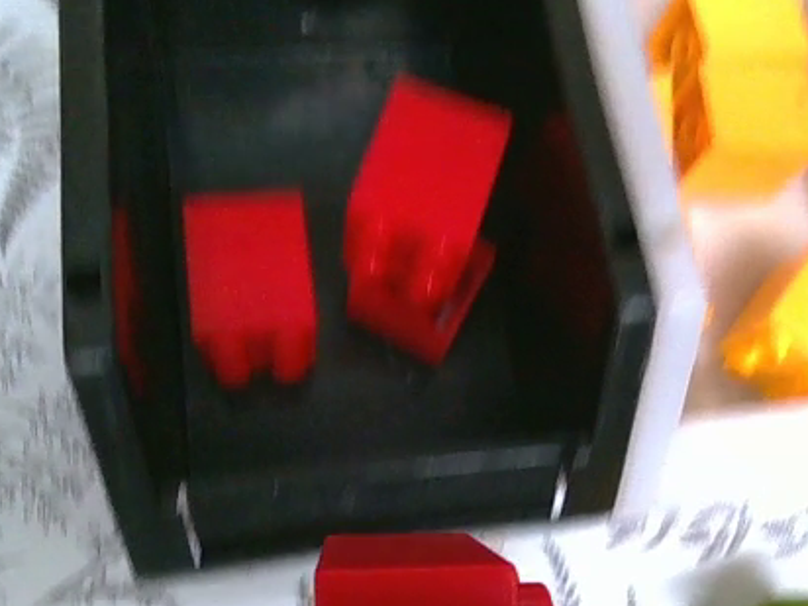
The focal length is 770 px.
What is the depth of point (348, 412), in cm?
22.4
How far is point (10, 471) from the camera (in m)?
0.211
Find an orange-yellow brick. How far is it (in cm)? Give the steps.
Position in the image: (748, 126)
Edge pixels: (751, 67), (751, 197)
Span in the image = 197 - 67 = 130 px
Physical span ≈ 4.1 cm
Depth = focal length * physical span / span in the image = 770 * 4.1 / 130 = 24.3 cm
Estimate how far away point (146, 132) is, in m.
0.203
